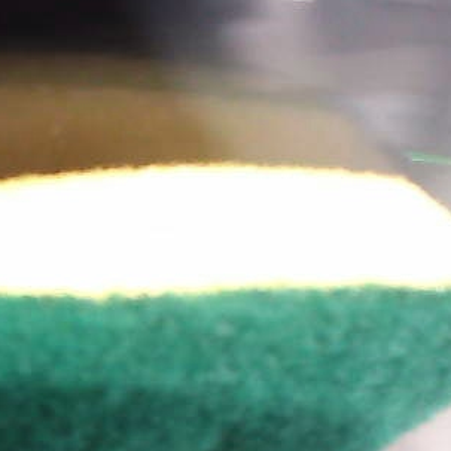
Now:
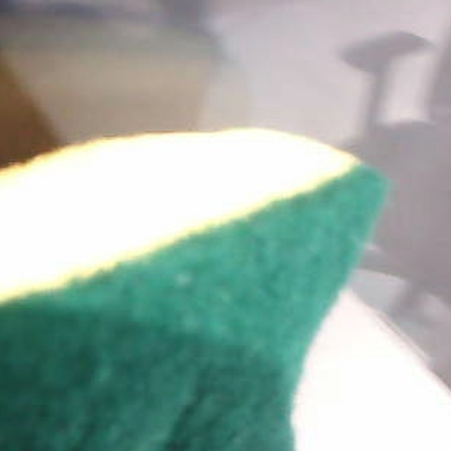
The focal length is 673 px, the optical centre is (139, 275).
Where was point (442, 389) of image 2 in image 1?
out of view
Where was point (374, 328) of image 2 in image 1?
out of view
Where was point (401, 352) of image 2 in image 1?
out of view
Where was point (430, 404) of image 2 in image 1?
out of view
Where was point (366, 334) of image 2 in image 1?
out of view
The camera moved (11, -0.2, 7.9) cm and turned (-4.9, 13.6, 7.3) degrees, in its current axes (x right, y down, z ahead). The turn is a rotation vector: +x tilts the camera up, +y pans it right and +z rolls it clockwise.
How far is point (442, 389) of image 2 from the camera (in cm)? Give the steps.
Match in image 1: out of view, so can't triangulate
Estimated depth ≈ 65.5 cm
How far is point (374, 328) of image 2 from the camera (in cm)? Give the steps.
Match in image 1: out of view, so can't triangulate
Estimated depth ≈ 70.9 cm
